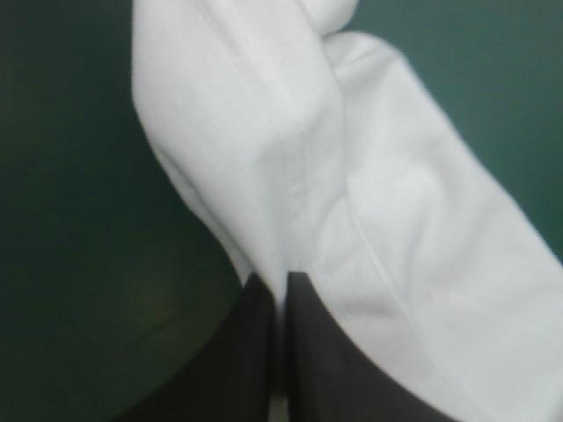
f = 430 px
range to the spot at <223, 345>: 8cm.
depth of the spot at <389, 28>: 15cm.
the spot at <27, 337> depth (from camera): 18cm.
the spot at <471, 351> distance from lens: 16cm.
depth at the spot at <541, 278>: 16cm.
d(the spot at <135, 202>, the spot at <27, 337>): 7cm.
